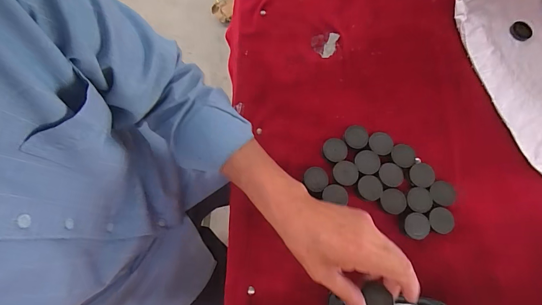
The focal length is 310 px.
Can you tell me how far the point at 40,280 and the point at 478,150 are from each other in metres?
0.533

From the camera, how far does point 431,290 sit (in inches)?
15.61

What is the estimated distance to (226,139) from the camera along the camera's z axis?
34.5 centimetres

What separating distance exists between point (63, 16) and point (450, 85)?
1.559 feet

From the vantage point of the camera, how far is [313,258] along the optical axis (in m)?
0.296

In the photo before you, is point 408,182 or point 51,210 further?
point 408,182

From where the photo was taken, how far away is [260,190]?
1.071ft

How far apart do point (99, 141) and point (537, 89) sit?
58.7 cm

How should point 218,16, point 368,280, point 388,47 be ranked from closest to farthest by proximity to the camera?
point 368,280 < point 388,47 < point 218,16

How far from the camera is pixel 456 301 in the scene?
39.3cm

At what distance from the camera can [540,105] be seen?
1.473 ft

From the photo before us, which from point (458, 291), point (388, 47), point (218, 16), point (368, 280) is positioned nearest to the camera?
point (368, 280)

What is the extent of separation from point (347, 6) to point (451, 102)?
21.8cm

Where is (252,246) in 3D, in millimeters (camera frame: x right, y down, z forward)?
(-23, 115, 375)

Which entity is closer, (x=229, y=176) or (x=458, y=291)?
(x=229, y=176)

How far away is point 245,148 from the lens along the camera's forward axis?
34.9 cm

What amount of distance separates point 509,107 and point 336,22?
0.281 metres

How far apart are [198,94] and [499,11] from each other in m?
0.504

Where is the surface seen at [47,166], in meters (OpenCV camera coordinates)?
(-0.202, 0.013, 0.280)

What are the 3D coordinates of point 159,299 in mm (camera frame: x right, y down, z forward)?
(-185, 244, 513)

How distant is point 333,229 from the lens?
0.289m

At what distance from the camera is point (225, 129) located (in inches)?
13.74

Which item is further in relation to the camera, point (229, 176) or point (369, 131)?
point (369, 131)
